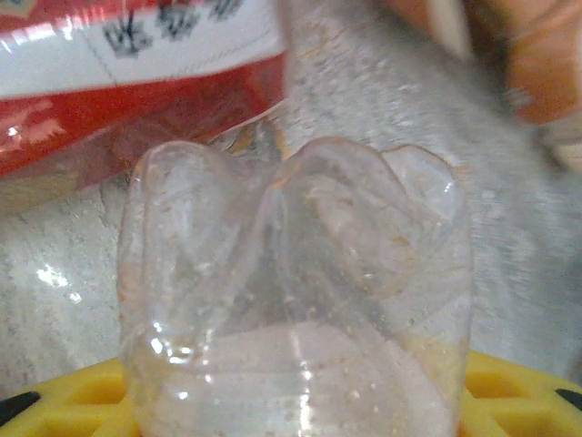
I'd like the distance from the camera to the surface at <496, 232>. [cm]
Answer: 12.4
I'd like the distance from the camera to the surface at <83, 361>. [cm]
Answer: 12.2
I'd like the distance from the camera to the surface at <297, 339>. [cm]
Answer: 5.5
I'd like the distance from the camera to the surface at <76, 196>. [cm]
Answer: 12.1
I'd like the distance from the camera to the surface at <489, 65>. [cm]
Answer: 10.4
